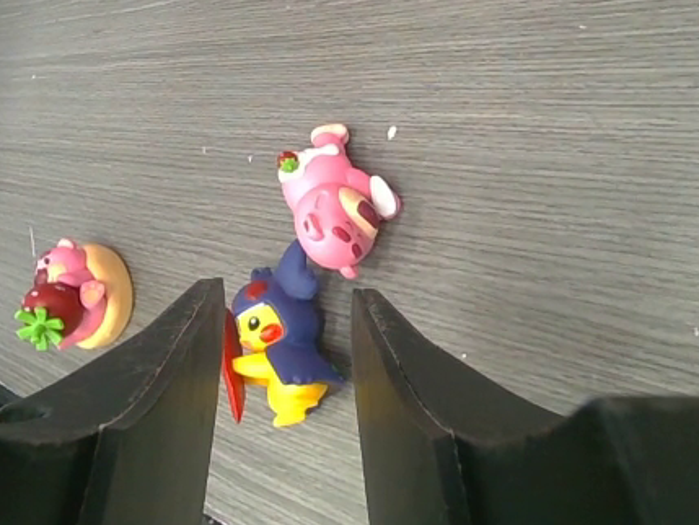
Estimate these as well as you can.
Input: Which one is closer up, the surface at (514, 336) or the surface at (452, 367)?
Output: The surface at (452, 367)
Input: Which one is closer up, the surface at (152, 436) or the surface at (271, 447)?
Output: The surface at (152, 436)
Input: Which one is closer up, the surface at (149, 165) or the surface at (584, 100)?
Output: The surface at (584, 100)
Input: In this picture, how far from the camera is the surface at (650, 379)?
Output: Roughly 0.209 m
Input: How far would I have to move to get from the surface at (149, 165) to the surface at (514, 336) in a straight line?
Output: Roughly 0.228 m
